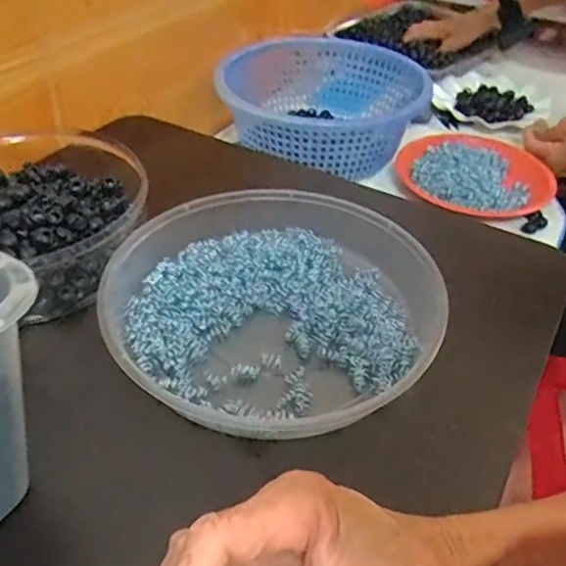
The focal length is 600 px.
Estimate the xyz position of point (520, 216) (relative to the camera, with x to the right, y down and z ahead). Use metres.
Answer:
(0.284, -0.079, 0.713)

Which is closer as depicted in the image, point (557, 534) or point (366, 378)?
point (557, 534)

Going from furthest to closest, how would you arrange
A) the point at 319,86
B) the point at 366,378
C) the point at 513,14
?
the point at 513,14, the point at 319,86, the point at 366,378

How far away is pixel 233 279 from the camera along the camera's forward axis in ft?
1.491

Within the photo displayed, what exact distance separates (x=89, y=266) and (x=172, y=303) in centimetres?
7.4

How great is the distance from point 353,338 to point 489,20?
3.240ft

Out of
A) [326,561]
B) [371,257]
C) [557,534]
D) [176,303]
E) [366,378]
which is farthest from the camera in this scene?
[371,257]

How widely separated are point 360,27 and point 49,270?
0.923 m

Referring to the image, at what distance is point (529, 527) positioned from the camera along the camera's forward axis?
0.269 m

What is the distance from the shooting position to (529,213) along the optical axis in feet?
2.366

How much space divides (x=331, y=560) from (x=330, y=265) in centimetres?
27.5

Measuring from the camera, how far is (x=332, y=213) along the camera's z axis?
1.622 feet

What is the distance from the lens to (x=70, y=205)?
1.624 feet

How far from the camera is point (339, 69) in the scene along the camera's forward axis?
36.41 inches

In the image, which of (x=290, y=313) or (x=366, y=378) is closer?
(x=366, y=378)

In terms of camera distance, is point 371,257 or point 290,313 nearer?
point 290,313

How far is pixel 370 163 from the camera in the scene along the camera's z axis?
77.3 cm

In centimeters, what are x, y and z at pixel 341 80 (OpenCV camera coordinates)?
(9.1, -31.5, 92.9)

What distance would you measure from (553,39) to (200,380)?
3.927 feet

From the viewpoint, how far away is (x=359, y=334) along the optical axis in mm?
413

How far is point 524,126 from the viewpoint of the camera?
2.959 ft

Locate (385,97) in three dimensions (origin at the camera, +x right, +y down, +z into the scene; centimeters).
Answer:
(15.4, -27.9, 89.8)

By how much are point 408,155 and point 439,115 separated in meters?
0.165
